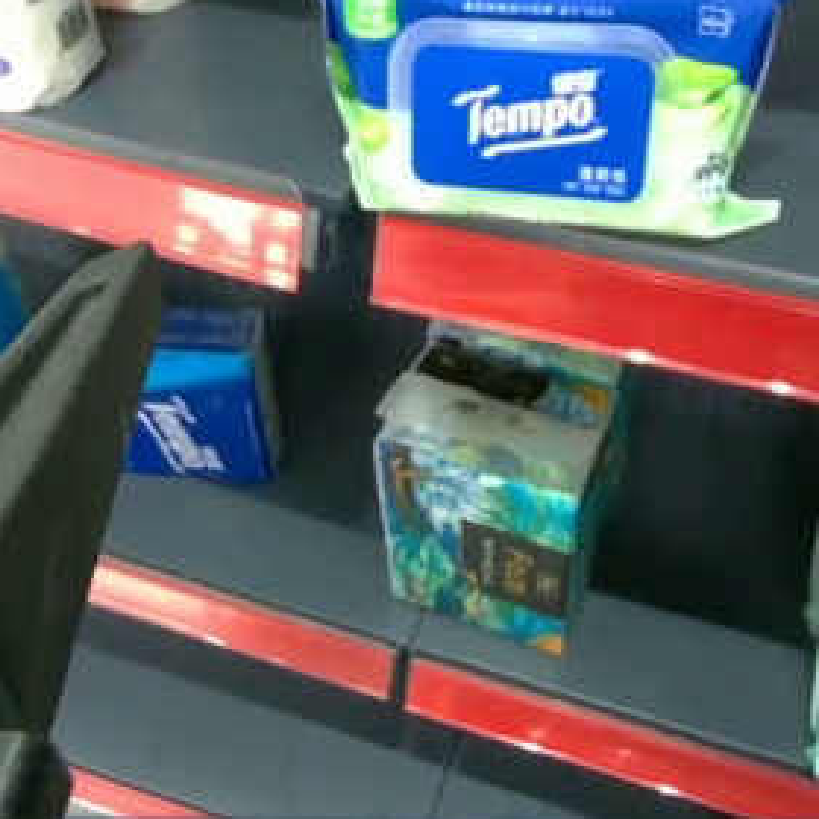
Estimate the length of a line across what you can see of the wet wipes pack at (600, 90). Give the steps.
Actual size ≈ 17.1 cm
Endpoints: (332, 78), (754, 98)
Apparent size = √((754 - 332)² + (98 - 78)²) = 422 px
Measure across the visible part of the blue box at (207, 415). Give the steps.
Actual size ≈ 13.8 cm
Endpoints: (201, 477), (219, 310)
Apparent size = √((219 - 201)² + (477 - 310)²) = 168 px
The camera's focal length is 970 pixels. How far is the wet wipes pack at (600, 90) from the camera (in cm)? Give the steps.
Depth = focal length · actual size / apparent size = 970 · 17.1 / 422 = 39.3 cm
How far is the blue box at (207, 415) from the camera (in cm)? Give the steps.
Depth = focal length · actual size / apparent size = 970 · 13.8 / 168 = 79.7 cm
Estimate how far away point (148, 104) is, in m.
0.469
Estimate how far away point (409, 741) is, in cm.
88.2
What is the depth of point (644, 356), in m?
0.400
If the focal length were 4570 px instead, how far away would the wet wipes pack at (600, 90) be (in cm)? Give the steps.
Depth = focal length · actual size / apparent size = 4570 · 17.1 / 422 = 185.2 cm
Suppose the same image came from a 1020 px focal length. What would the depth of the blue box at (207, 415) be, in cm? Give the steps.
Depth = focal length · actual size / apparent size = 1020 · 13.8 / 168 = 83.8 cm
